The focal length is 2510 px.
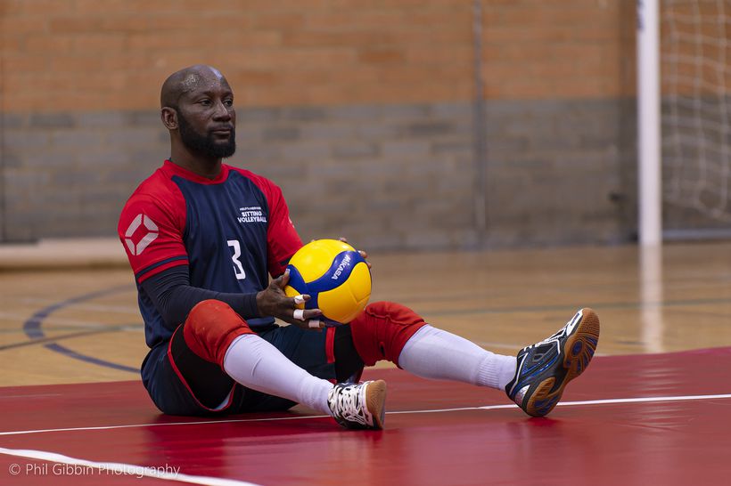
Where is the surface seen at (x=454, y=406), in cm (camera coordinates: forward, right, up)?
(869, 31, -57)

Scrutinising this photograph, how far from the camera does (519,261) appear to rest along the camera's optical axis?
23.5 m

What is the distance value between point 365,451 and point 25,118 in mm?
18327

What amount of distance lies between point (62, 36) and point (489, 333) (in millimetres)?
12363

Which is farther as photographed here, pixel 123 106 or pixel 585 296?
pixel 123 106

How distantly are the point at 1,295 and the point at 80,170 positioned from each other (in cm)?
675

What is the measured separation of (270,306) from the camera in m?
7.71

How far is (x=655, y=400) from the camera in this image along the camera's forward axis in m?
8.72

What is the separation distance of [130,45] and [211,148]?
16.7 meters

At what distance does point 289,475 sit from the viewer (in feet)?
21.1

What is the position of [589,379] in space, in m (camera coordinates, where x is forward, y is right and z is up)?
(9.78, 0.87, -0.53)

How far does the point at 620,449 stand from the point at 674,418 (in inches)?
38.7

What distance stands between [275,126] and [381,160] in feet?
3.92

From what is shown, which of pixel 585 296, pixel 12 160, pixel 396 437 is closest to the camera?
pixel 396 437

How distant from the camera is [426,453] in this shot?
6.94 m

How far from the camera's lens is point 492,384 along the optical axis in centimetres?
813

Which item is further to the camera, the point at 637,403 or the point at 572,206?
the point at 572,206

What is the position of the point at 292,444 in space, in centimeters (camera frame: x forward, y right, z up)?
(728, -21, -59)

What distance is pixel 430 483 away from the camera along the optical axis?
6195 millimetres

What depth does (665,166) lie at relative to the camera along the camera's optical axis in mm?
26953

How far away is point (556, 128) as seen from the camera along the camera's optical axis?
26766 millimetres

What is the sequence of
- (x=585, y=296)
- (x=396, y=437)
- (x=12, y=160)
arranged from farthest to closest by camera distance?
(x=12, y=160) > (x=585, y=296) > (x=396, y=437)

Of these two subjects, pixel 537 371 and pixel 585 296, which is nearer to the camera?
pixel 537 371
